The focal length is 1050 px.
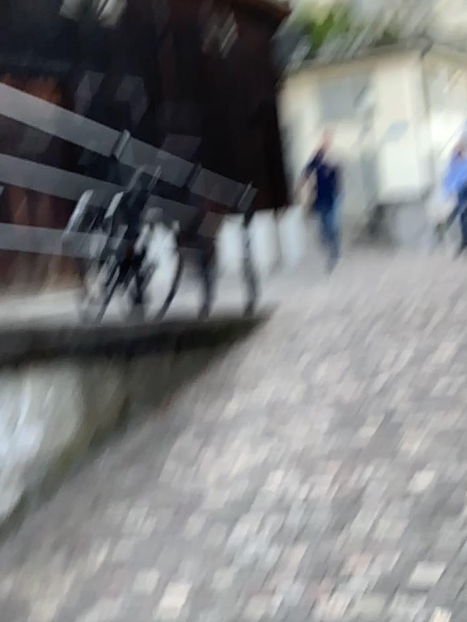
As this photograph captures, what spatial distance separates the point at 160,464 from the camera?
4906mm

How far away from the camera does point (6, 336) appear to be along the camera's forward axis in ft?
14.2

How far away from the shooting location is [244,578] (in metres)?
3.54

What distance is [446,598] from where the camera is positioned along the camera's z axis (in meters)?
3.17

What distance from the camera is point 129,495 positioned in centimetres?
458

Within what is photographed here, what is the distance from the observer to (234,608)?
3.31 meters

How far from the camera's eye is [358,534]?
12.5 ft

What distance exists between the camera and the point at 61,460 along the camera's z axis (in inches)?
192
